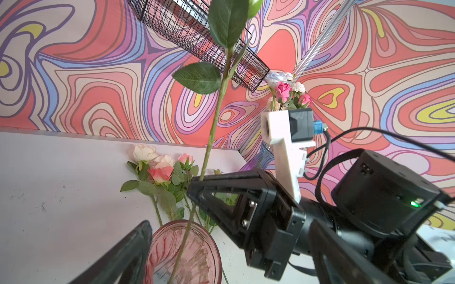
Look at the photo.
Moving straight along its axis, the tool tip reaches the level of the vase at pixel (199, 267) after 2 inches.
To center the vase at pixel (199, 267) on the tool axis, the gripper moves 1 inch to the left and 6 inches down.
